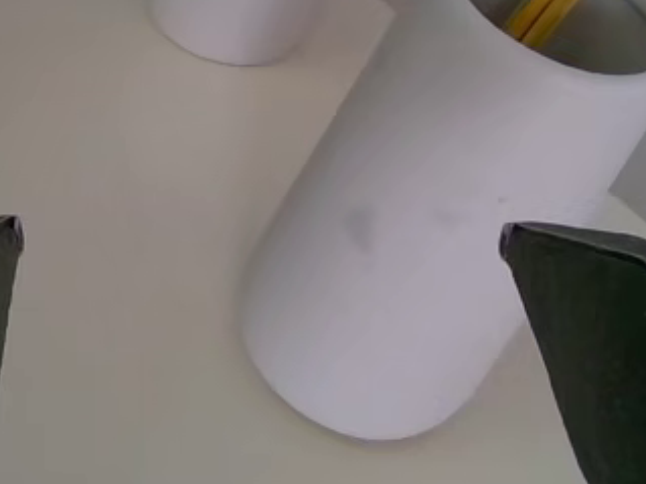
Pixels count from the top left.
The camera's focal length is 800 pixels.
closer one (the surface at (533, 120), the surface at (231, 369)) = the surface at (533, 120)
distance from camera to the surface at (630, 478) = 8.6 centimetres
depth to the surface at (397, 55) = 18.2 centimetres
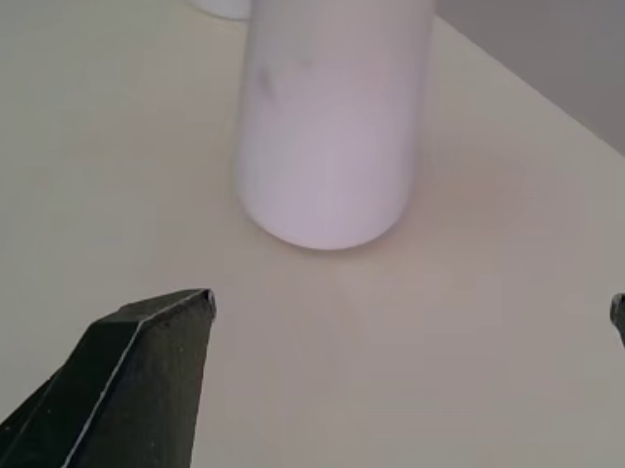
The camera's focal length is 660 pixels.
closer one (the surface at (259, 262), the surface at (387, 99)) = the surface at (387, 99)
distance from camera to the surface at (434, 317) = 29.1 centimetres
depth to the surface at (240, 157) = 27.9 centimetres
